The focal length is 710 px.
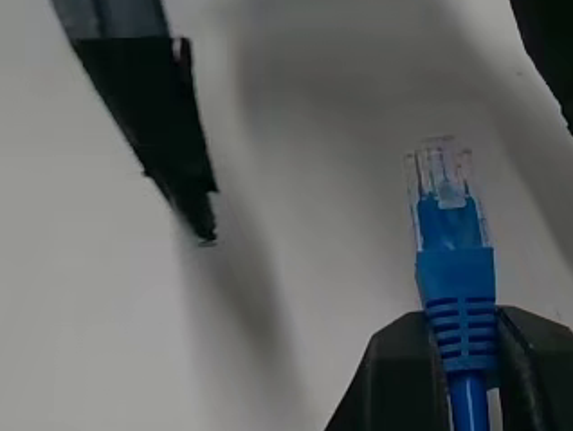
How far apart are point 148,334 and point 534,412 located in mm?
95

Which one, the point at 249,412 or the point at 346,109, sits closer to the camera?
the point at 249,412

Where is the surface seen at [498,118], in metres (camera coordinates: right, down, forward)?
(0.054, -0.025, 0.179)

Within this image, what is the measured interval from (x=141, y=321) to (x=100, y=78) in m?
0.062

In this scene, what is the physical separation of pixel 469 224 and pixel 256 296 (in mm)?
60

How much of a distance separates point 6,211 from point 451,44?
0.120 metres

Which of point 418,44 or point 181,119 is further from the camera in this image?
point 418,44

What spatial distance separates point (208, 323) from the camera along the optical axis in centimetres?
14.9

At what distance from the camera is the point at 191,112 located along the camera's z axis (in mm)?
109

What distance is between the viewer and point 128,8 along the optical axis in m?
0.105

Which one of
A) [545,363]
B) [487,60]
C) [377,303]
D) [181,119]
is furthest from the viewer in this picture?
[487,60]

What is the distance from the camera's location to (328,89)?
187mm

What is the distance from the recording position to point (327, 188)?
16.8 centimetres

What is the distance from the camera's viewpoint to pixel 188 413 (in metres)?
0.137

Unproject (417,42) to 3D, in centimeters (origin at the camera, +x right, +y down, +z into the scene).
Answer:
(3.6, -4.8, 19.7)

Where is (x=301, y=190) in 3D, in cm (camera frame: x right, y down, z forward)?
(0.4, -0.6, 16.8)

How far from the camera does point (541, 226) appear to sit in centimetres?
16.0

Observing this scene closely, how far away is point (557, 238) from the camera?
15.7 centimetres

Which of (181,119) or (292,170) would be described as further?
(292,170)

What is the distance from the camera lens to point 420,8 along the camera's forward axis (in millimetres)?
205

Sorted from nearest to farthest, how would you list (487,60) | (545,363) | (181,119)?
(545,363) → (181,119) → (487,60)

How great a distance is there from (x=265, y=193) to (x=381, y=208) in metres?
0.027

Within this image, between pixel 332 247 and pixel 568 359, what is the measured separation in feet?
0.286
